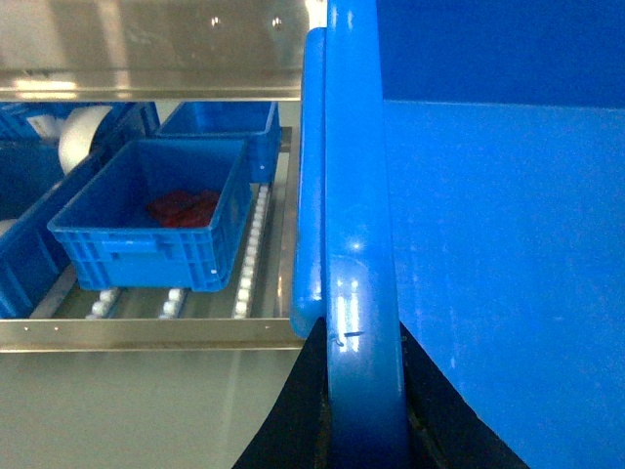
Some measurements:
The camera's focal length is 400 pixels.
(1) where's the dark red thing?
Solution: Inside a blue bin on the left
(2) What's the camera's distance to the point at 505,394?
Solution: 225 millimetres
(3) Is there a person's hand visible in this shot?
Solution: No, there's no hand in view.
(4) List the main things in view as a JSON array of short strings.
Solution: ["blue bins", "dark red item", "white rounded object", "metal frame", "large blue surface", "glossy blue strip", "black gripper tip"]
